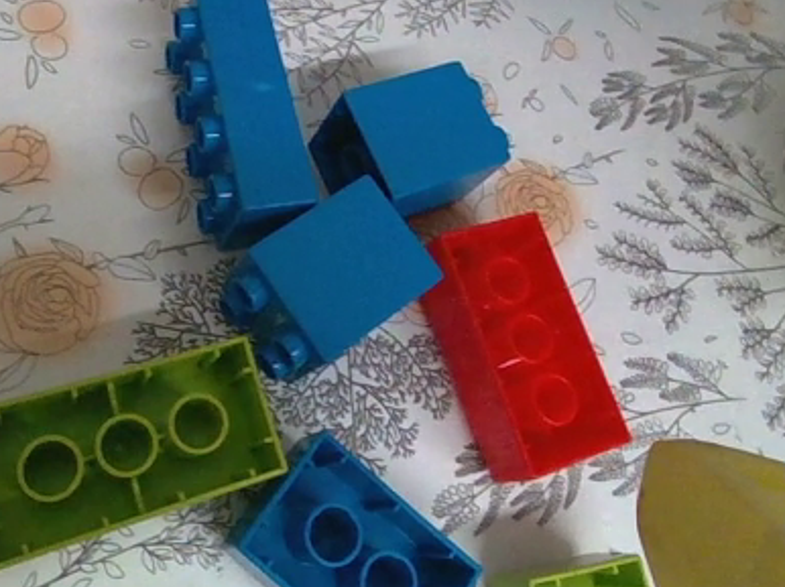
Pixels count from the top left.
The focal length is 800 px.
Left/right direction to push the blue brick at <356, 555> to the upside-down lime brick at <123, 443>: left.
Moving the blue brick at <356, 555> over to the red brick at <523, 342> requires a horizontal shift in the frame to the right.
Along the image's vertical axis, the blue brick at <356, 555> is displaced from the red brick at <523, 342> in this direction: down.
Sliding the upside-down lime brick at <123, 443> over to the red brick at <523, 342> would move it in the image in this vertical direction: up.
